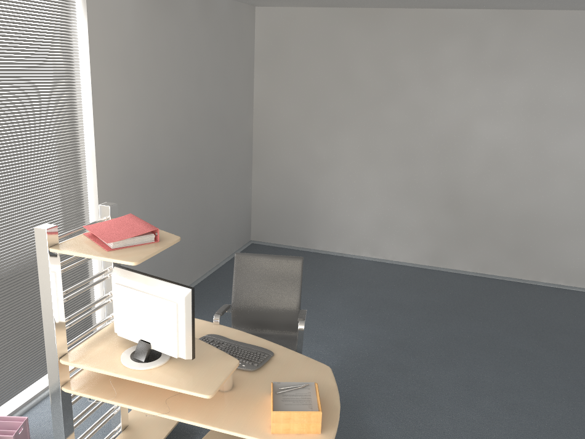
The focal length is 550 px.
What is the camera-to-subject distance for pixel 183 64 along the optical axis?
16.9ft

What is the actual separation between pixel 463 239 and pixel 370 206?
1.18 meters

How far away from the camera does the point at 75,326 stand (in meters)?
4.25

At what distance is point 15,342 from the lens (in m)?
3.68

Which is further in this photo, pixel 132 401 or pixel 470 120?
pixel 470 120

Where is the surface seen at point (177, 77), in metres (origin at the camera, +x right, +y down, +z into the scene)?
(-1.07, -1.32, 5.08)

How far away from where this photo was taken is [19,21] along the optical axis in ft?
11.1

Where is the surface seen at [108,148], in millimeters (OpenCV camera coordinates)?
(-1429, -551, 4256)

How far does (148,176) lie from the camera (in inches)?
190

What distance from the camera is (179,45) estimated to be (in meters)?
5.06

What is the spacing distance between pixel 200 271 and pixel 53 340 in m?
3.36

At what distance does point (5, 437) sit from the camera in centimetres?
320

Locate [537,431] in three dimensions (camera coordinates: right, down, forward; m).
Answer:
(1.67, 1.45, 3.71)

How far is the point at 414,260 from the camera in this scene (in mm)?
6736

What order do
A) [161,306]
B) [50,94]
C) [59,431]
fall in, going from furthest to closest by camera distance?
[50,94] > [59,431] > [161,306]

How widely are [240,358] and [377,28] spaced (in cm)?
449

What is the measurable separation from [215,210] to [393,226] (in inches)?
86.3

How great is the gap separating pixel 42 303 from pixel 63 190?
4.86ft

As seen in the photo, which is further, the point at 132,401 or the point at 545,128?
the point at 545,128

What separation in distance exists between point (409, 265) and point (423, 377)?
2551 millimetres

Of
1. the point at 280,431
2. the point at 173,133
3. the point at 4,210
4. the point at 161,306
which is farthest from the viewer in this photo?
the point at 173,133

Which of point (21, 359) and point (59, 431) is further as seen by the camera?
point (21, 359)

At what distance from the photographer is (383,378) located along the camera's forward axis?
4.29 m
